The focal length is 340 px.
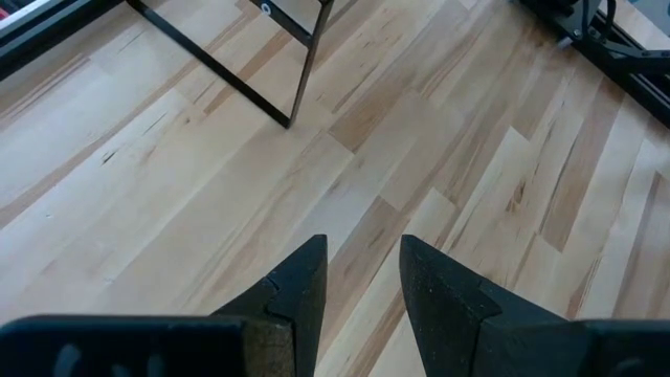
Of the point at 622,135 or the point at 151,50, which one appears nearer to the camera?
the point at 151,50

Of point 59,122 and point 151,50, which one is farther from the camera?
point 151,50

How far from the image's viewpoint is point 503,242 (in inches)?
15.06

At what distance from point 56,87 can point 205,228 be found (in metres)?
0.182

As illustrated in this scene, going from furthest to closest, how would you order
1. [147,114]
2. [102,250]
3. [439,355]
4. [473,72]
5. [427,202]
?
[473,72] > [427,202] > [147,114] > [102,250] > [439,355]

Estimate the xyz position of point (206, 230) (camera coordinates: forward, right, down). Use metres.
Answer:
(0.300, -0.116, 0.035)

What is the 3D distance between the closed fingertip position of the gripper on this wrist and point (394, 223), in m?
0.247

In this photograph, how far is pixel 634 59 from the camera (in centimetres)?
48.8

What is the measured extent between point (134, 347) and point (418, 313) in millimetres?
71

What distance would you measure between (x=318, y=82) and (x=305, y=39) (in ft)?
0.529

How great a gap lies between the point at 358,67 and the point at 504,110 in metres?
0.201

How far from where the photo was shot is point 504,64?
461 millimetres

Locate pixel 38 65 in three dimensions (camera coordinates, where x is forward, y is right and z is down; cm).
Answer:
(29.6, -26.4, -11.1)

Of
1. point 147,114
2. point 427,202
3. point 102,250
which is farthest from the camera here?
point 427,202

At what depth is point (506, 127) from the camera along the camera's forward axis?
0.431 metres

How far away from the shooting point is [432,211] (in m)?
0.368

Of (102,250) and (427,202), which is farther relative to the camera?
(427,202)

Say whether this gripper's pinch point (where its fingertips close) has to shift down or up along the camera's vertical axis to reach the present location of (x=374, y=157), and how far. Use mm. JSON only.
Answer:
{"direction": "up", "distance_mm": 55}

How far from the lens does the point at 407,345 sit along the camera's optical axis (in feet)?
1.057

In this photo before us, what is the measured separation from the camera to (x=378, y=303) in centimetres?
32.5

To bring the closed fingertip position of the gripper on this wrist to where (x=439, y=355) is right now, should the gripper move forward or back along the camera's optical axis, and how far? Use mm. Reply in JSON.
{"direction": "back", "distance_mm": 33}

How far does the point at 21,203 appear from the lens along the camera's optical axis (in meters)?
0.267

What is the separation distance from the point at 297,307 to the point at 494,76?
0.476 m

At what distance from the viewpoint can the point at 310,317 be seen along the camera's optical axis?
73 millimetres

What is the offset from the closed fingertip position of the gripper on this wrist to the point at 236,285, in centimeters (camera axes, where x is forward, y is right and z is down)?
(18.5, -9.8, 6.3)

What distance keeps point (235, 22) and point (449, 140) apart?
0.900 ft

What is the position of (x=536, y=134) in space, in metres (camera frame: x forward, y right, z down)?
(0.442, 0.262, -0.075)
